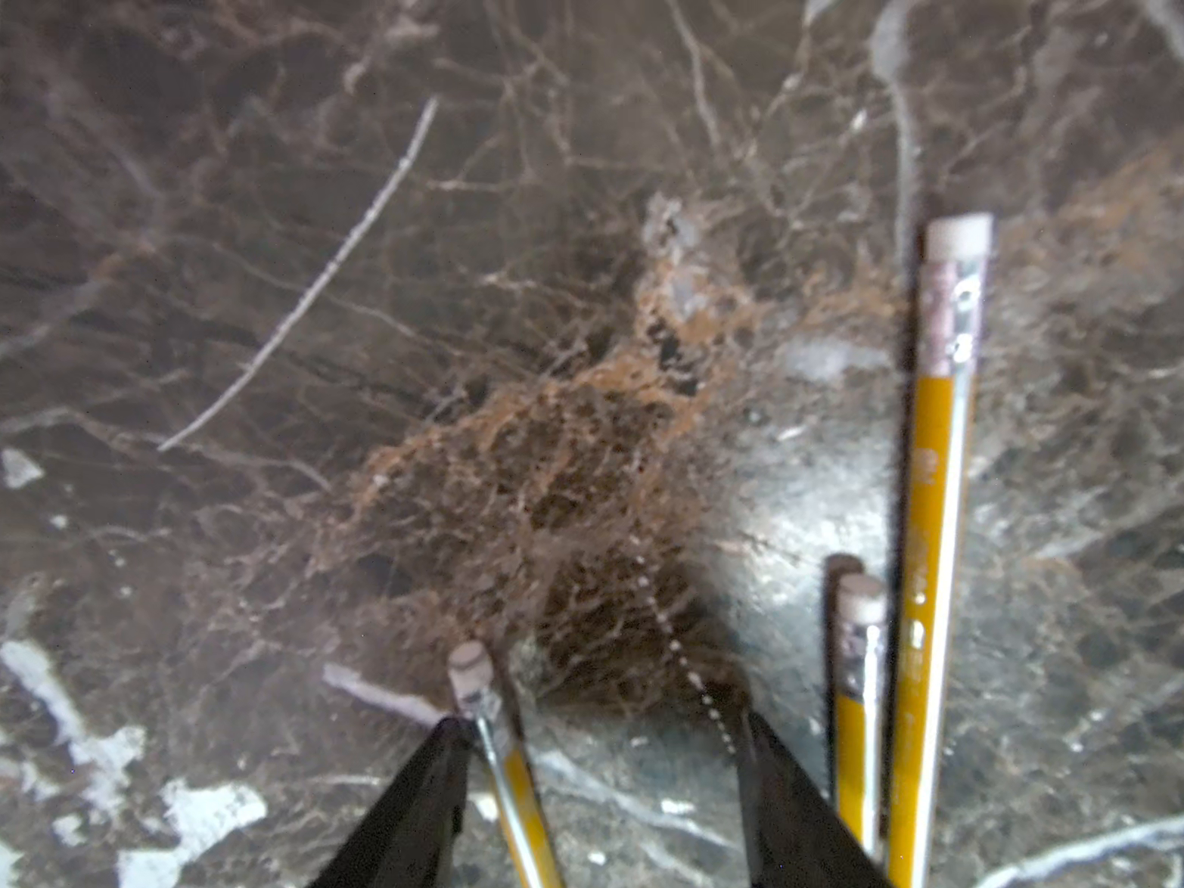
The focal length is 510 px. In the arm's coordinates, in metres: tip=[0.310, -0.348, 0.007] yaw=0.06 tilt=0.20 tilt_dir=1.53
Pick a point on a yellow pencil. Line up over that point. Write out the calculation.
Yellow pencil: at (961, 237)
Where the gripper would land: (599, 736)
Gap right in the picture ~ 0.046 m
Gap up in the picture ~ 0.081 m
Picture right, in the arm's axes = (cos(yaw), sin(yaw)) = (cos(0.06), sin(0.06)) = (0.998, 0.060)
Picture up, in the arm's axes = (-sin(yaw), cos(yaw)) = (-0.060, 0.998)
Move = gap right * picture right + gap up * picture up = 0.046 * (0.998, 0.060) + 0.081 * (-0.060, 0.998) = (0.041, 0.084) m
New position = tip + move = (0.310, -0.348) + (0.041, 0.084) = (0.351, -0.264) m
Length of the move = sqrt(0.041**2 + 0.084**2) = 0.093 m
Lined up already (within 0.02 m)? 0.093 >= 0.02, so no
